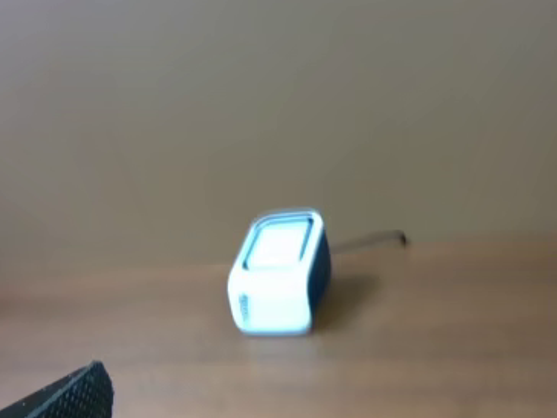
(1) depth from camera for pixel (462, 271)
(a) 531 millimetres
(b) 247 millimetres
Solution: a
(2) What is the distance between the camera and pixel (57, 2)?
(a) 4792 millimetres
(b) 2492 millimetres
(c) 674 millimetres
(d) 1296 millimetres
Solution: c
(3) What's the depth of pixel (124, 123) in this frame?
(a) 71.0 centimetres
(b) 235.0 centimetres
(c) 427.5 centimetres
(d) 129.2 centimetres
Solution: a
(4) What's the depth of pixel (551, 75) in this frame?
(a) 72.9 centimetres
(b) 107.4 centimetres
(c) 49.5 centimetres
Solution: c
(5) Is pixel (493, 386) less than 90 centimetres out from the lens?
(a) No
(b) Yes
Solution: b
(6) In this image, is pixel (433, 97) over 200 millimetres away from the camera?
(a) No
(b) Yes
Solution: b
